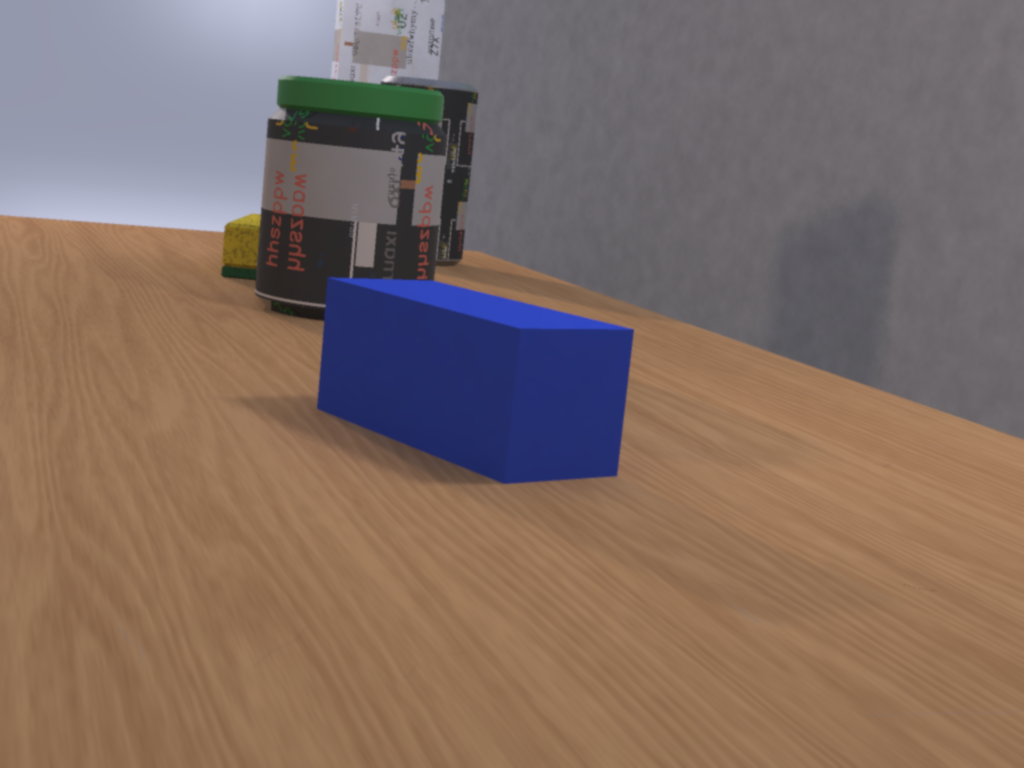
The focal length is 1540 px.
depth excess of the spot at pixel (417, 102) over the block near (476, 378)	27.2 cm
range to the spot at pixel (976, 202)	340.8 cm
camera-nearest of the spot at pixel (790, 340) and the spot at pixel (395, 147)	The spot at pixel (395, 147)
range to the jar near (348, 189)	68.0 cm
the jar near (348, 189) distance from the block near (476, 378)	28.3 cm
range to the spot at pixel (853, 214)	375.0 cm
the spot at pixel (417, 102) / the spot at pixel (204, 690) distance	47.9 cm
